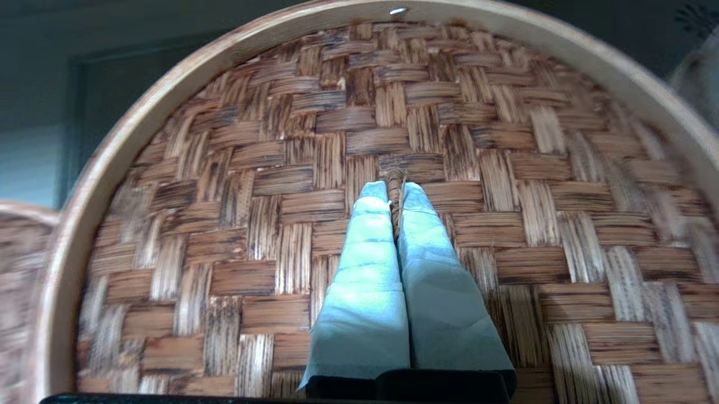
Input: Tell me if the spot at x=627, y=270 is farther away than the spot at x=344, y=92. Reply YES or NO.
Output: NO
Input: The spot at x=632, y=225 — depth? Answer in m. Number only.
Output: 0.149
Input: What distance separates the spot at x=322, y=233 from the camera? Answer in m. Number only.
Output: 0.156
